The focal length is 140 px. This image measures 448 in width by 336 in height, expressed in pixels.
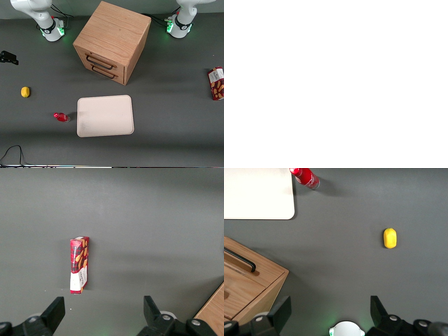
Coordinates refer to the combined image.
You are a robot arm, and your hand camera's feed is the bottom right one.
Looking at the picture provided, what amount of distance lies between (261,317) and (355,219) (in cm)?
50.4

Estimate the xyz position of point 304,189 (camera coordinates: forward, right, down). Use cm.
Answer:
(53.0, -13.0, -24.6)

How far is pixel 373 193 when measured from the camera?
0.517 meters

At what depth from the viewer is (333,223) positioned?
1.842 ft

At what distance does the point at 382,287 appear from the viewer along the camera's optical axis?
63.4cm

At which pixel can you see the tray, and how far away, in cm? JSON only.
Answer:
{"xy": [257, 194], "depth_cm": 54.6}

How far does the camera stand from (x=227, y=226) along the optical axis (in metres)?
0.597

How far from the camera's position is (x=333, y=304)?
0.680 metres

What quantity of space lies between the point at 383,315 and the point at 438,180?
1.961 feet

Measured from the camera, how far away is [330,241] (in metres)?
0.584

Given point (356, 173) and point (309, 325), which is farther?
point (309, 325)

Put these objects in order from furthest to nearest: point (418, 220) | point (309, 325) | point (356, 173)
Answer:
point (309, 325) > point (418, 220) > point (356, 173)

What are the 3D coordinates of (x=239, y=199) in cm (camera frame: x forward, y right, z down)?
(55.7, -40.7, -21.9)

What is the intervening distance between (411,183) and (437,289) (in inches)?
19.15

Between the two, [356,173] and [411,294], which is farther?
[411,294]

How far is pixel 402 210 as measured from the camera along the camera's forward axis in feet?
1.735

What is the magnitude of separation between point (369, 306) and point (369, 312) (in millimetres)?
37

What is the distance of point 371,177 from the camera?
0.501m
